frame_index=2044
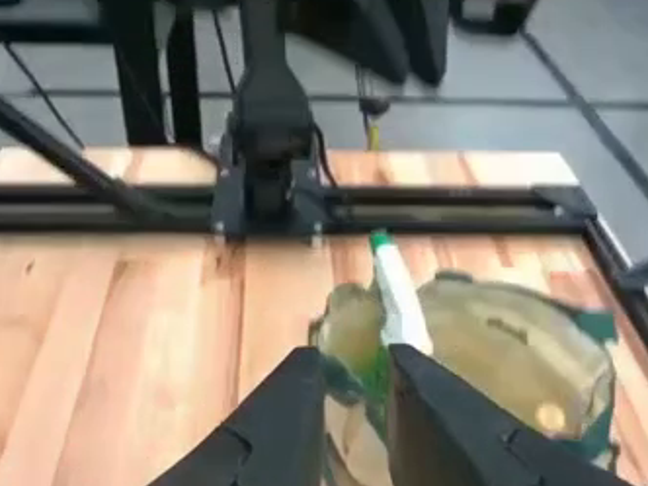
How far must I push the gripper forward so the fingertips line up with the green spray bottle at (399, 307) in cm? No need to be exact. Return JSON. {"answer_cm": 28}
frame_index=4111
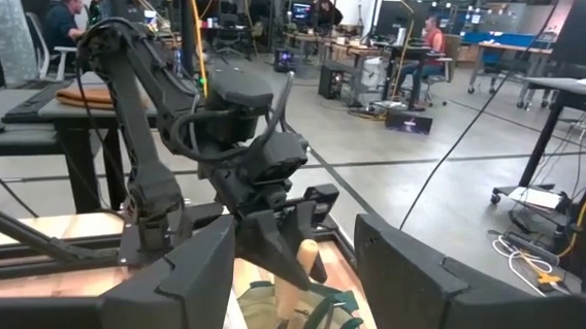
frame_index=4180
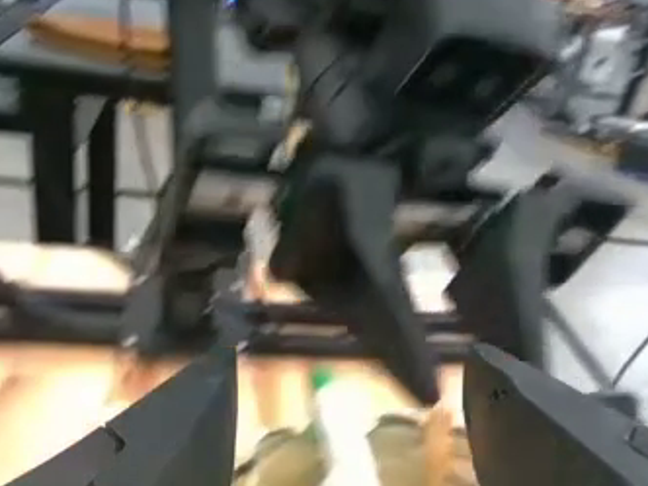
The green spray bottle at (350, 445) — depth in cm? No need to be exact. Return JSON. {"answer_cm": 35}
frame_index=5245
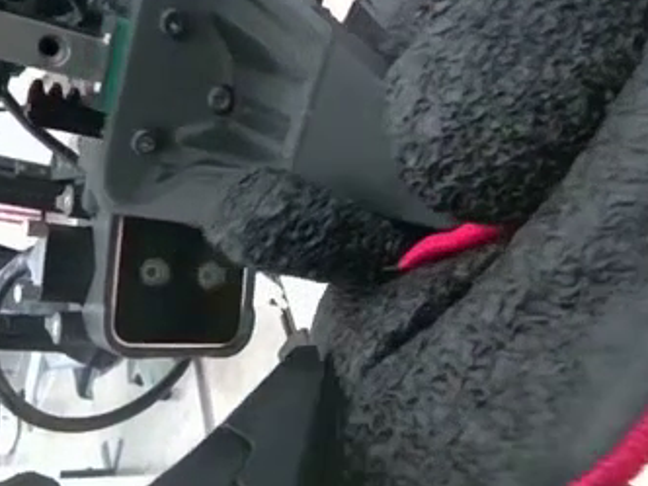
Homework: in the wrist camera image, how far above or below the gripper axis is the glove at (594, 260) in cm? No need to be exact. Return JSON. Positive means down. {"down_cm": -3}
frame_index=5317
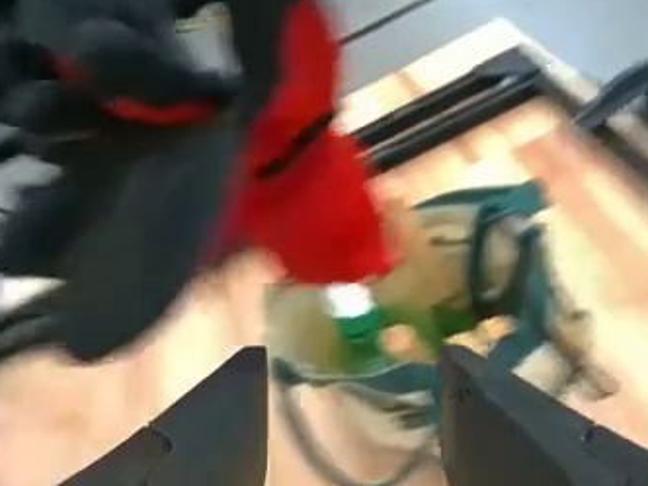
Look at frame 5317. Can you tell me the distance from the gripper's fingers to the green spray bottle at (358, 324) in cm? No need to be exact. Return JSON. {"answer_cm": 32}
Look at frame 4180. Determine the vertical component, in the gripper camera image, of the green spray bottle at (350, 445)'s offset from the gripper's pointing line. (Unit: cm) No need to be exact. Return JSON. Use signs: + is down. {"down_cm": 16}
